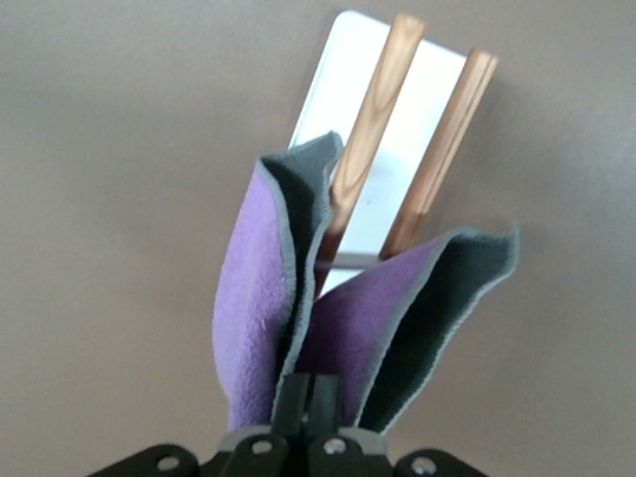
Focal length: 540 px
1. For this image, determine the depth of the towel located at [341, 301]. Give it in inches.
9.7
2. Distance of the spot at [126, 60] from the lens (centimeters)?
36.8
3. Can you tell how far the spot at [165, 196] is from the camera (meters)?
0.398
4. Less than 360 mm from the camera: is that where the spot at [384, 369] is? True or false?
True.
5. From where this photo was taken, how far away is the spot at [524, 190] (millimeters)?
382
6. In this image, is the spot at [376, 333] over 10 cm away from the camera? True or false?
True.
